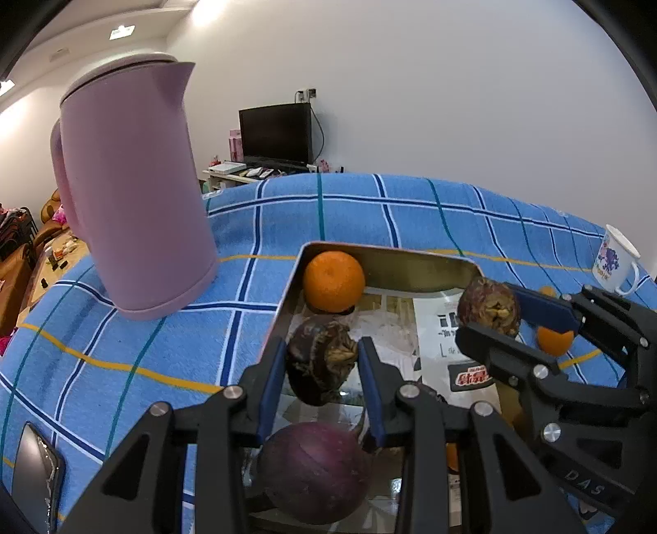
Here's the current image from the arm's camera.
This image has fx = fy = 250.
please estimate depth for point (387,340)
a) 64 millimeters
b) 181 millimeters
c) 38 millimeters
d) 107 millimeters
b
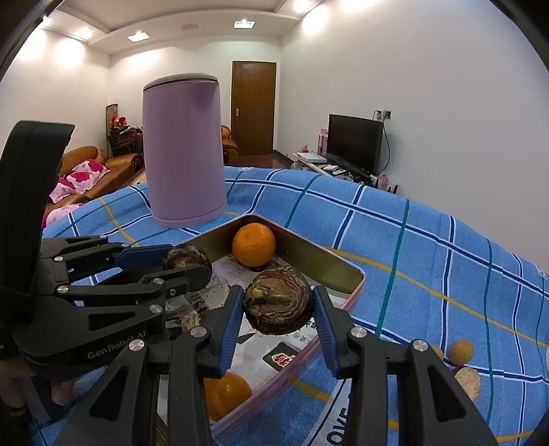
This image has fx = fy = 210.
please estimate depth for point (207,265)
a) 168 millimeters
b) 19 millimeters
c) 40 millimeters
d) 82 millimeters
a
